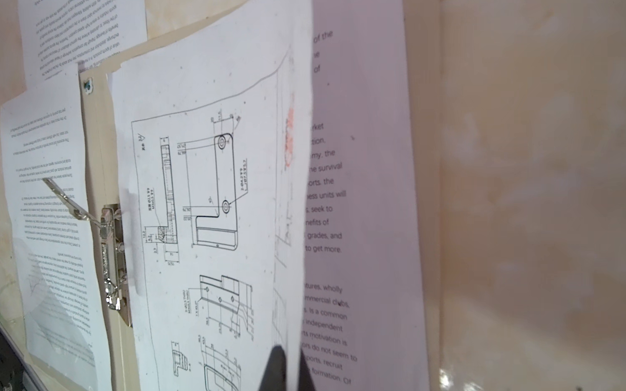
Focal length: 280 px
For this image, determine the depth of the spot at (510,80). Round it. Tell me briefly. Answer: Depth: 11 cm.
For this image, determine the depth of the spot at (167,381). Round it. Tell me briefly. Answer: Depth: 20 cm.
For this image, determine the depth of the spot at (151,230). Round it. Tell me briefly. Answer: Depth: 19 cm.
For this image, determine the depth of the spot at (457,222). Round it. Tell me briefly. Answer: Depth: 12 cm.
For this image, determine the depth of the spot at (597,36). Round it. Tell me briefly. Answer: Depth: 10 cm.
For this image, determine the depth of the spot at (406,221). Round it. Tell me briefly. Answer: Depth: 13 cm.
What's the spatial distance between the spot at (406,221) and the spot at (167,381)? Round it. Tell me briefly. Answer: Roughly 21 cm in a straight line.
